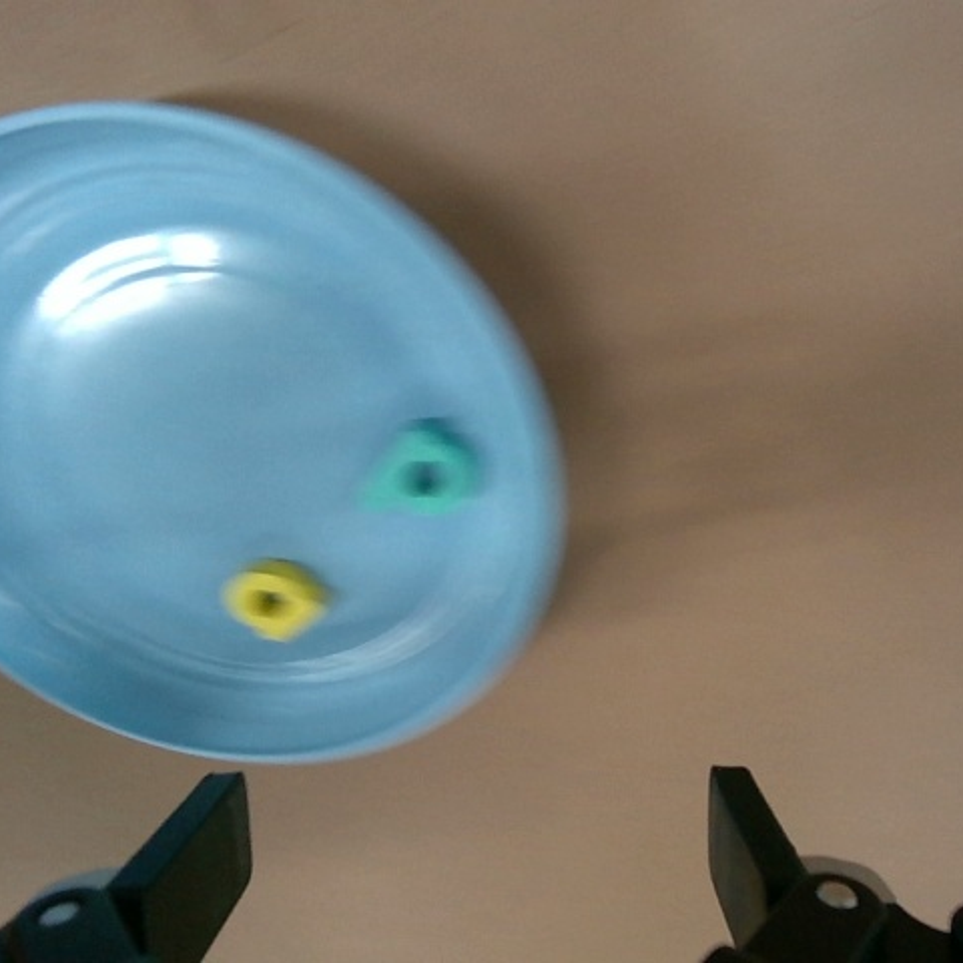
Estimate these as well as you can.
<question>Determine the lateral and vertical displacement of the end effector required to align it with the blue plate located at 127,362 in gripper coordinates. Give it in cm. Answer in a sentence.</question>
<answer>Go 10.5 cm to the left and 9.3 cm up.</answer>
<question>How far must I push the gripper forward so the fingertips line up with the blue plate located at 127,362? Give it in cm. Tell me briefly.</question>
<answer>About 6.3 cm along the axis.</answer>
